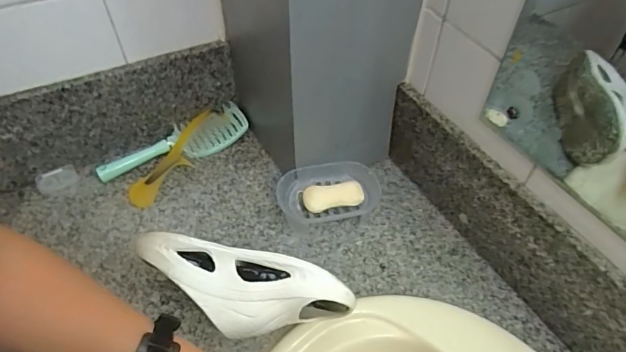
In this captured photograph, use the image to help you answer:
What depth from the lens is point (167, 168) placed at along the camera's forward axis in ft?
2.297

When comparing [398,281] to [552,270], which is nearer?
[552,270]

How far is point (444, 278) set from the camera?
61.1cm

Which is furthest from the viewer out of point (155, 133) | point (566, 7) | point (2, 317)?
point (566, 7)

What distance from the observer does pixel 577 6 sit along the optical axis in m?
1.209

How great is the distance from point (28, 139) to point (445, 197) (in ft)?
2.025

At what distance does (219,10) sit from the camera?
0.693 metres

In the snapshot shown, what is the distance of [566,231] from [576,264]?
0.040m

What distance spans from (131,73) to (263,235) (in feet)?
1.008

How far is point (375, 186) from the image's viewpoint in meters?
0.667

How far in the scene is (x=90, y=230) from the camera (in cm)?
65.2

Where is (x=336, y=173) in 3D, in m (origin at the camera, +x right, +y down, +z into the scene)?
(0.037, -0.002, 0.677)

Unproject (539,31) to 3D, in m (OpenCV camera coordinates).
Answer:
(0.528, -0.333, 1.011)

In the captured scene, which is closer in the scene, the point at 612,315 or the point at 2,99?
the point at 612,315

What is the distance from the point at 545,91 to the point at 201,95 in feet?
2.304

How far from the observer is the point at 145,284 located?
600 millimetres

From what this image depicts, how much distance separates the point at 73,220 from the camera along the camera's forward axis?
0.660m

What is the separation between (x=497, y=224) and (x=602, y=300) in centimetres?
15.1

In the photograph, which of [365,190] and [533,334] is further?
[365,190]

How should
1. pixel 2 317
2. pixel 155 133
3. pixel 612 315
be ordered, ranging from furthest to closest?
1. pixel 155 133
2. pixel 612 315
3. pixel 2 317

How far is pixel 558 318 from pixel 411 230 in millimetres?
229

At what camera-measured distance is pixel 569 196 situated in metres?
0.486

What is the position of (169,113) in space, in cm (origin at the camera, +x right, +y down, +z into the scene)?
(-23.8, -10.2, 74.8)
